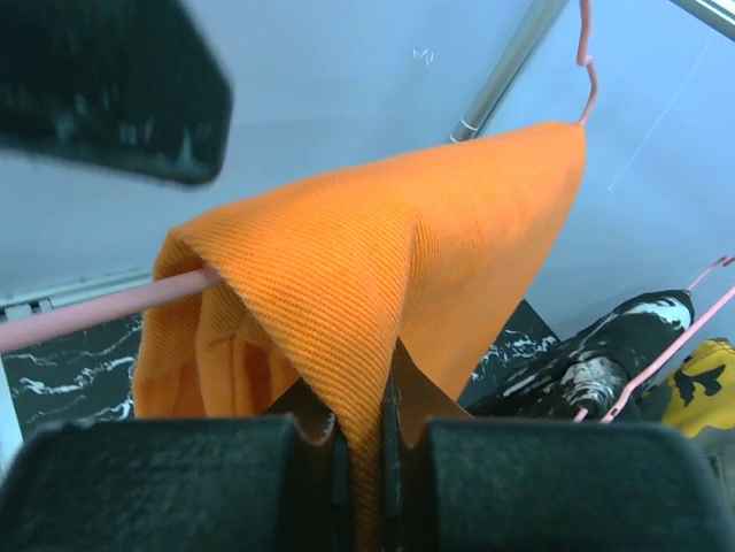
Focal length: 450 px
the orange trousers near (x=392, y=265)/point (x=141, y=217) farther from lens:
point (x=141, y=217)
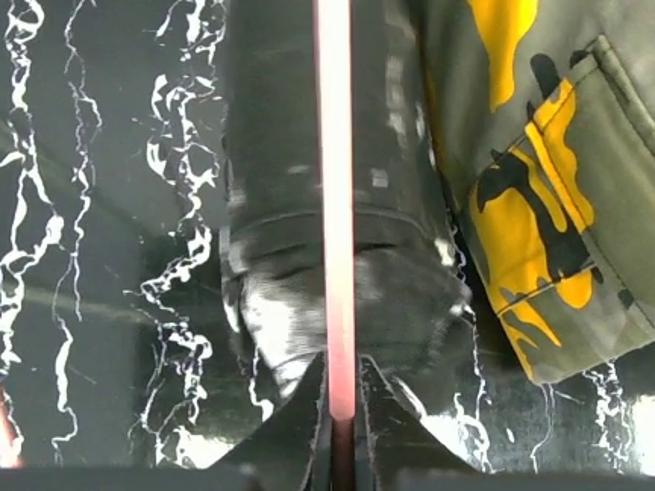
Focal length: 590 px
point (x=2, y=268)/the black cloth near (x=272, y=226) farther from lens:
point (x=2, y=268)
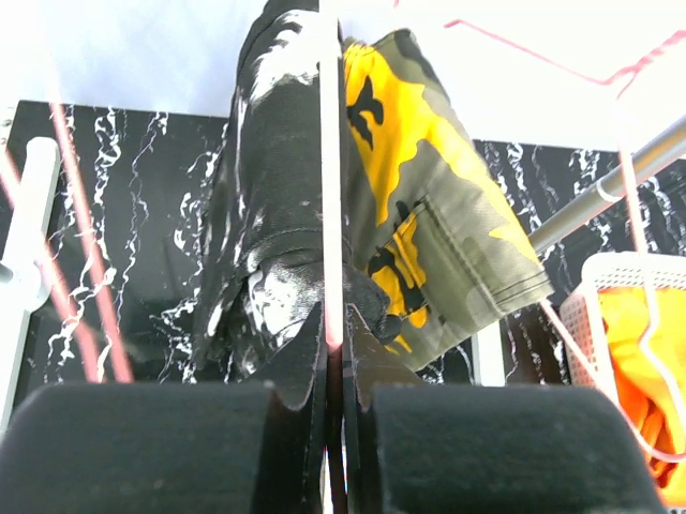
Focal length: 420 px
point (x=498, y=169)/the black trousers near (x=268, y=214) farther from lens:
point (x=498, y=169)
